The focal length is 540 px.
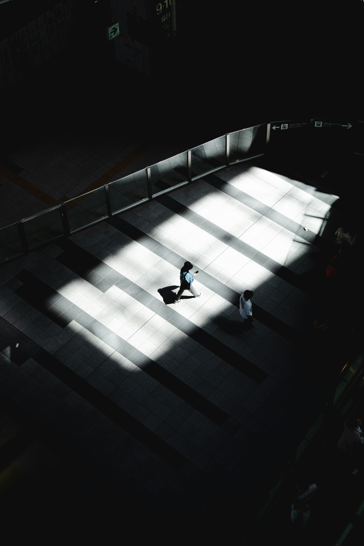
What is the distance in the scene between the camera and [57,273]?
1238 cm

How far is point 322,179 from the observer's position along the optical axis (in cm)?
1446

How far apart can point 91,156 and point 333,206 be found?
272 inches

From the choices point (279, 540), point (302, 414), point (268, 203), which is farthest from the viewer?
point (268, 203)

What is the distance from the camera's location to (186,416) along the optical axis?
10.2m

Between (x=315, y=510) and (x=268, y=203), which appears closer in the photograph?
(x=315, y=510)

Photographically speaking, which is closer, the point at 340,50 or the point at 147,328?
the point at 147,328

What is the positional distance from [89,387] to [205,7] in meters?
11.3

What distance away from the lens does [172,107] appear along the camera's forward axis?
16881 millimetres

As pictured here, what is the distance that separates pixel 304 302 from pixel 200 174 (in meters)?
4.67

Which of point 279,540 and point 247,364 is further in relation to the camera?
point 247,364

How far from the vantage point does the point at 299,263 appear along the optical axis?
12.6 m

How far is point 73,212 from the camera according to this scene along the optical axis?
502 inches

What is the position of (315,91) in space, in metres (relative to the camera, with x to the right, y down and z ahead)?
(3.71, -5.05, 15.02)

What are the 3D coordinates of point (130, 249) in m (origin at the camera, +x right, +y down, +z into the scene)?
(-1.22, -0.56, 12.82)

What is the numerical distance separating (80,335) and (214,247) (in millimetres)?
3840

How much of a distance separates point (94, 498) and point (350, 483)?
4.32 meters

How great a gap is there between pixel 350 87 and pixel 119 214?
23.2ft

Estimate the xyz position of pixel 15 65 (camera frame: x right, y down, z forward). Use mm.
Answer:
(-5224, -6515, 16889)

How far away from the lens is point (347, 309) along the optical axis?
11.8 metres

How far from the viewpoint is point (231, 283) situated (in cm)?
1221

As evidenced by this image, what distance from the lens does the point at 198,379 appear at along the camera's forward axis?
1070 cm

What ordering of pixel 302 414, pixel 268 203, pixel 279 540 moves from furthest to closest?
pixel 268 203 → pixel 302 414 → pixel 279 540
